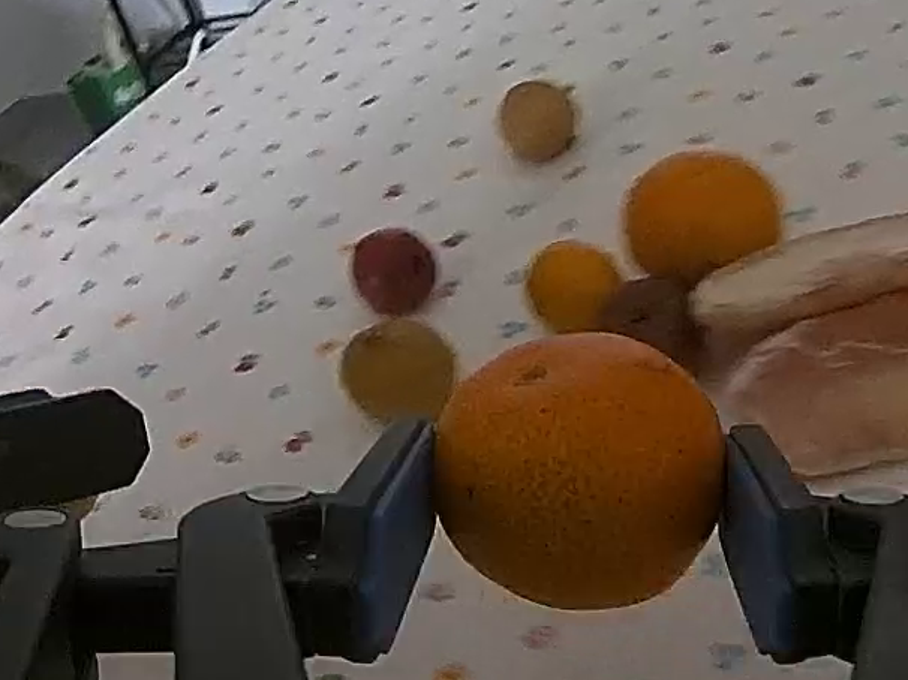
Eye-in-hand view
Should a gripper that must stay clear of the large orange at (580, 456) avoid moving right from the brown fruit at (397, 367), as seen by the camera? -> Yes.
Suppose someone exchanges the positions of the brown fruit at (397, 367) and the large orange at (580, 456); where would the brown fruit at (397, 367) sit relative to the large orange at (580, 456) in the photo, left or right? -> Right.
